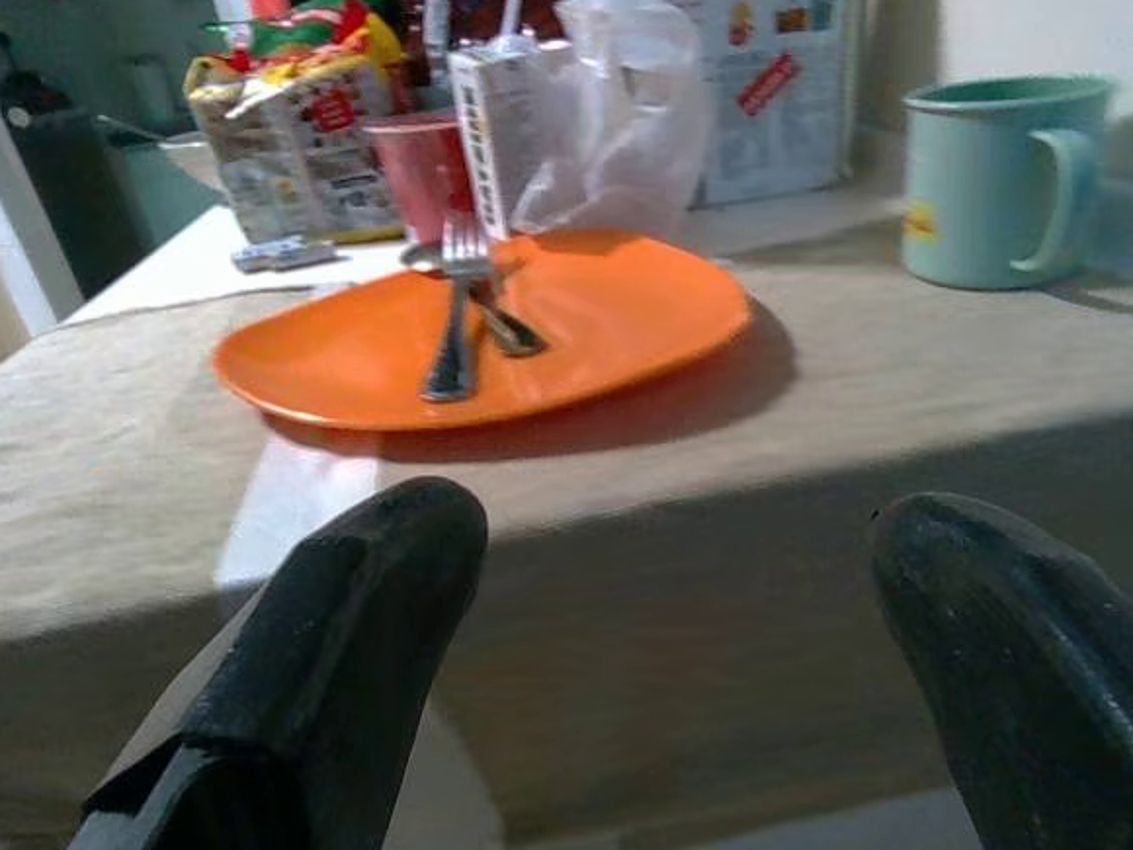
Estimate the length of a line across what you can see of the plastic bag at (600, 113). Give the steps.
Real span ≈ 9.6 cm
Edge pixels: (541, 101), (709, 136)
Span in the image = √((709 - 541)² + (136 - 101)²) = 172 px
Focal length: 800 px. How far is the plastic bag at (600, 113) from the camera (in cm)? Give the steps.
Distance = focal length · real span / span in the image = 800 · 9.6 / 172 = 44.7 cm
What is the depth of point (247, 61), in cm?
58.2
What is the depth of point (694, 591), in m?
0.257
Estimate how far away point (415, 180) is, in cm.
50.6
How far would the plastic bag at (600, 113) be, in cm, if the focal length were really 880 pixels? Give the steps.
Distance = focal length · real span / span in the image = 880 · 9.6 / 172 = 49.1 cm
